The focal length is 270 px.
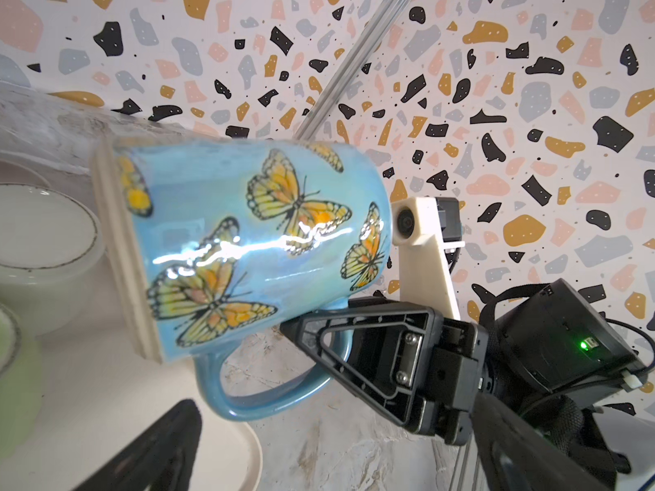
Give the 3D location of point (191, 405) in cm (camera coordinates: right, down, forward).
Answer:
(-4.4, 4.9, 9.0)

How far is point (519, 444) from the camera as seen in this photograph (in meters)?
0.068

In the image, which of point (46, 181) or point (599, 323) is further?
point (46, 181)

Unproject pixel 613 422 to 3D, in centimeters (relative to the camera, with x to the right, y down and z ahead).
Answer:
(22.1, 12.7, 19.8)

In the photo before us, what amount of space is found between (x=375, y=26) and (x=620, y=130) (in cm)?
47.6

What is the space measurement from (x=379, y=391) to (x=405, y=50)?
2.119 feet

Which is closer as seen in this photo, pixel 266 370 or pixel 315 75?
pixel 266 370

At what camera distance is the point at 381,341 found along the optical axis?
0.171m

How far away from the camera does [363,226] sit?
120 millimetres

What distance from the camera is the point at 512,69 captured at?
0.495m

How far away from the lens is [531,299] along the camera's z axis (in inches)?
7.71

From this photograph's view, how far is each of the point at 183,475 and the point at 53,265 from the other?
0.597ft

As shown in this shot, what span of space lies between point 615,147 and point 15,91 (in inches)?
32.90

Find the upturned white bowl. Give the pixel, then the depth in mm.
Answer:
(21, 230), 189 mm

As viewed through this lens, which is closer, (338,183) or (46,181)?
(338,183)

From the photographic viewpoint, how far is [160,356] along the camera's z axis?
82 mm

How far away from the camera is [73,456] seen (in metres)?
0.199

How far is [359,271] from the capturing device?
12.7 cm
